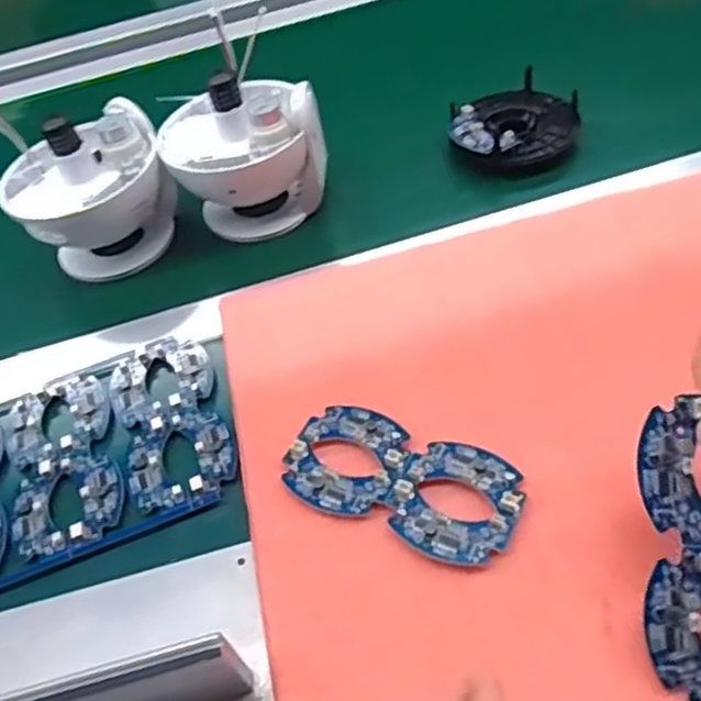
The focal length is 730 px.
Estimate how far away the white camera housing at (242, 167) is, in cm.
56.5
